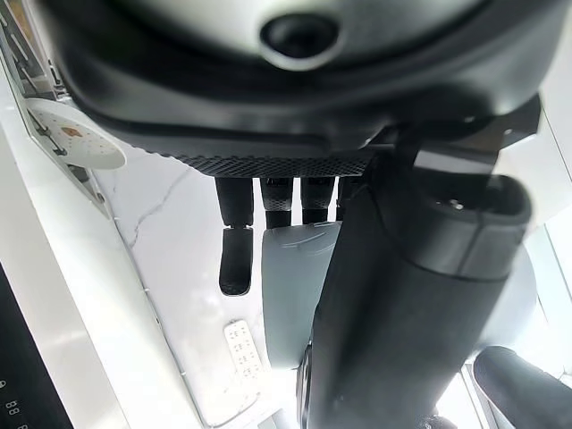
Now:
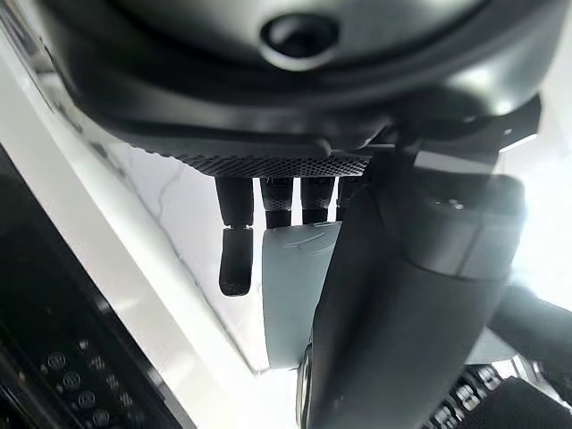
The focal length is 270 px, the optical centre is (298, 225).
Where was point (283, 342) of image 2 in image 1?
moved
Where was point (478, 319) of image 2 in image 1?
on the gripper
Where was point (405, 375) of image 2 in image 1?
on the gripper
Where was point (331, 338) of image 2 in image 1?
on the gripper
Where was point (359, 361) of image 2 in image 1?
on the gripper
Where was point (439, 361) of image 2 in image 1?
on the gripper
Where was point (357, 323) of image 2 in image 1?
on the gripper
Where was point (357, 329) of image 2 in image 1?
on the gripper
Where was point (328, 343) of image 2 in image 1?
on the gripper
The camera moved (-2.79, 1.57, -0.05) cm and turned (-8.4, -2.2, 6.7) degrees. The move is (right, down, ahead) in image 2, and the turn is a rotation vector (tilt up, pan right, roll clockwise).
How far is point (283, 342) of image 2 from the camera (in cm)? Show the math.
Match in image 1: it moved, so can't triangulate
Depth ≈ 10.9 cm
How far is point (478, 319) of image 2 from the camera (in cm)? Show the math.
Match in image 1: it moves with the camera, so can't triangulate
Depth ≈ 5.8 cm
